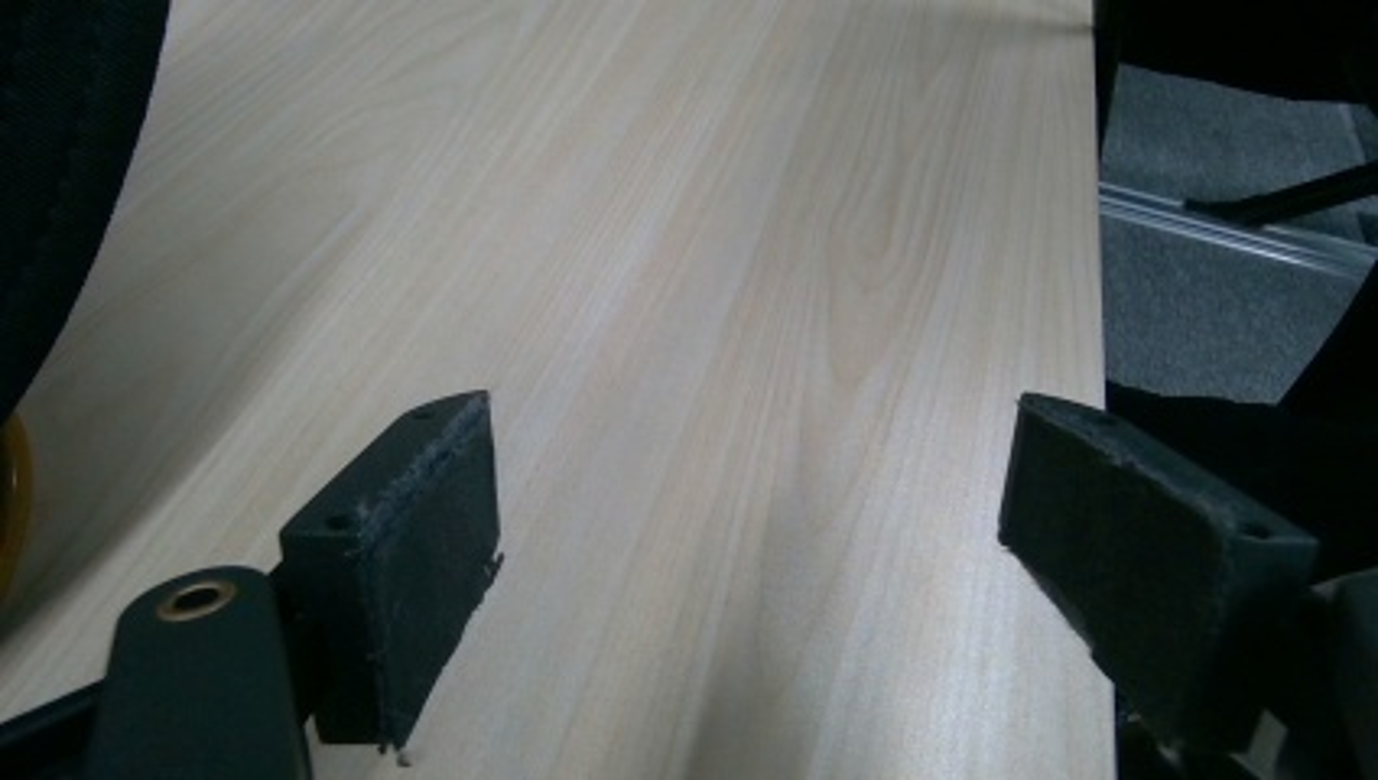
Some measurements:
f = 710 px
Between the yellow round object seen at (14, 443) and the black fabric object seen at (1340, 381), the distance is 60.6 cm.
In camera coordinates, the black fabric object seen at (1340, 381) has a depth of 42.1 cm.
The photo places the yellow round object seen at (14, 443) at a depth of 16.2 cm.
